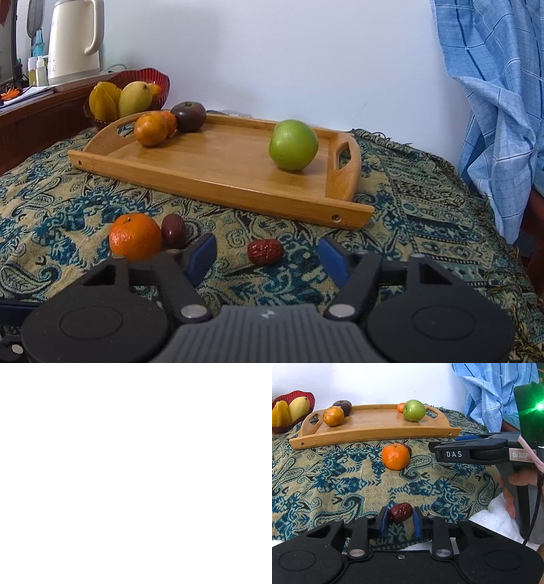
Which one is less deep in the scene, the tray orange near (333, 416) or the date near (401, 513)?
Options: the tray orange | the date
the date
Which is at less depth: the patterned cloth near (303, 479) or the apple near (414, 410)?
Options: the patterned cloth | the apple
the patterned cloth
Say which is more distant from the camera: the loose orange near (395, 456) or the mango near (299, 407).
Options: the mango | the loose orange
the mango
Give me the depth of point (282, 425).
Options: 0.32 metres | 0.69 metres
0.32 metres
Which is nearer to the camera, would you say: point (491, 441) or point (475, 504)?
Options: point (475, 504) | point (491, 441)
point (491, 441)
